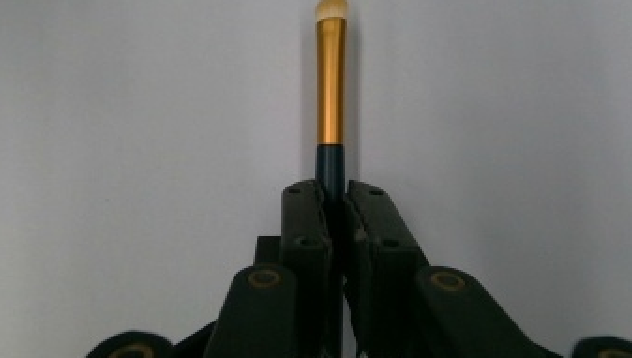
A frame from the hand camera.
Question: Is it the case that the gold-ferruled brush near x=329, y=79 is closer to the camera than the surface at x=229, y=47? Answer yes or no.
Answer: Yes

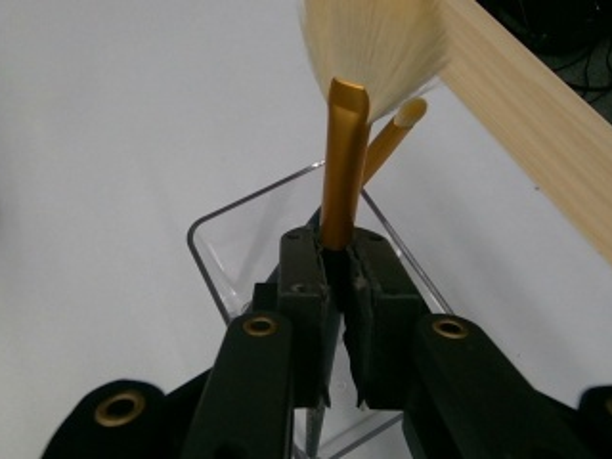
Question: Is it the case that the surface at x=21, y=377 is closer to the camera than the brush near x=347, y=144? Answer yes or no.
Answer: No

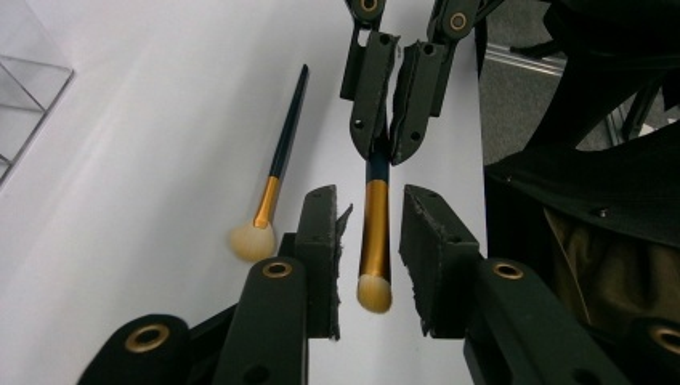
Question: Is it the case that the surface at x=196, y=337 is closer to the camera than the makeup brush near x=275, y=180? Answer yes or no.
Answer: Yes

